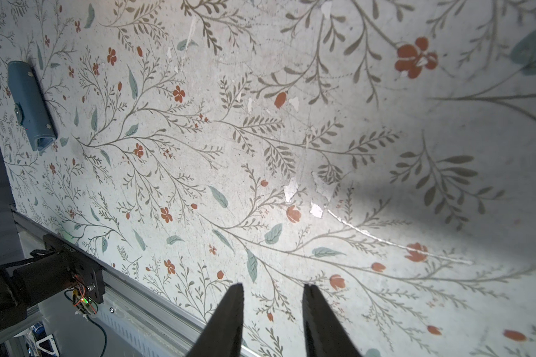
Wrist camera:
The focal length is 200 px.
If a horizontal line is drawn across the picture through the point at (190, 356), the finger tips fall above it.
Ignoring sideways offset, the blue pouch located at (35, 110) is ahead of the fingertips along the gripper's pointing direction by 24.1 centimeters.
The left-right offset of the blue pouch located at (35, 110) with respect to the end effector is 35.2 centimeters left.
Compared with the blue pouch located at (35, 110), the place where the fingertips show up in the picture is lower.
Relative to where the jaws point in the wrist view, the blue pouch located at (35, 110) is 3.7 centimeters up.
